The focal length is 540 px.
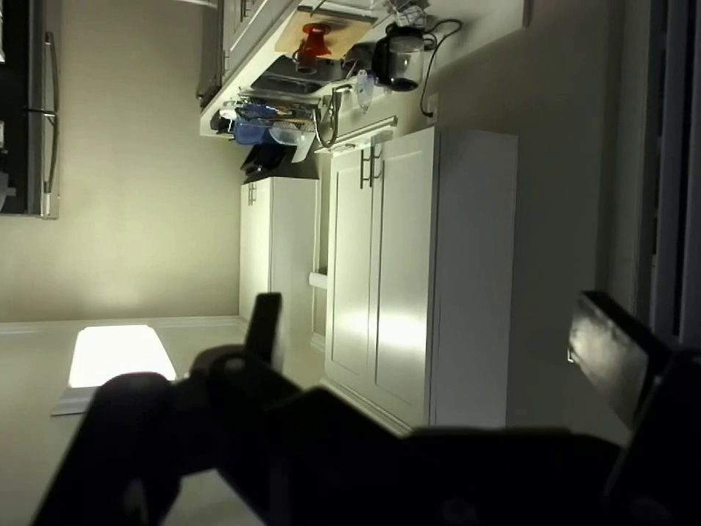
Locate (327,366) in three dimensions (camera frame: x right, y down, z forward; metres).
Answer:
(-0.109, 0.484, 2.502)

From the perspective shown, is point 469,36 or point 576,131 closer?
point 576,131

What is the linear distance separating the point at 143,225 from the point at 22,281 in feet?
2.625

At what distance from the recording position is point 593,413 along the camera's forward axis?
1544 millimetres

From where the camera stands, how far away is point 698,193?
1295 millimetres

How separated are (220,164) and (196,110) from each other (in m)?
0.389

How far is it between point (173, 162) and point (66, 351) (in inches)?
55.27

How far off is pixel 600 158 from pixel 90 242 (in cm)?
302.9

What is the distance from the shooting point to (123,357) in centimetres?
270.8

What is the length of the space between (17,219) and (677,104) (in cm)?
340.6

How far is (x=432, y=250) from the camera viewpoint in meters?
1.734

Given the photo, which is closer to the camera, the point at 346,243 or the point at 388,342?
the point at 388,342

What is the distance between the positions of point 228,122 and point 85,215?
1.093m

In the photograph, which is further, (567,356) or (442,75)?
(442,75)

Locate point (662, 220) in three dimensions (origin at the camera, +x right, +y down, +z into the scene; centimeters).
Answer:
(78.3, -10.7, 137.6)

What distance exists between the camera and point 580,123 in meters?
1.605

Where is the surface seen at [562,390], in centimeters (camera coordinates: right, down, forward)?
(63.9, 38.6, 164.2)

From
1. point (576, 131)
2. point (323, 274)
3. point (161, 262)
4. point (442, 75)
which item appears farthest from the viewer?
point (161, 262)

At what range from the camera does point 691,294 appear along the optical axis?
131.8cm

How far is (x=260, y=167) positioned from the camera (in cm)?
353.8

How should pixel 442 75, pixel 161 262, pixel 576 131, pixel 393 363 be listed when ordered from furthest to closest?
pixel 161 262, pixel 442 75, pixel 393 363, pixel 576 131

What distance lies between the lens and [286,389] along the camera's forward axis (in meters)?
0.107

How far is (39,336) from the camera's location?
10.648ft
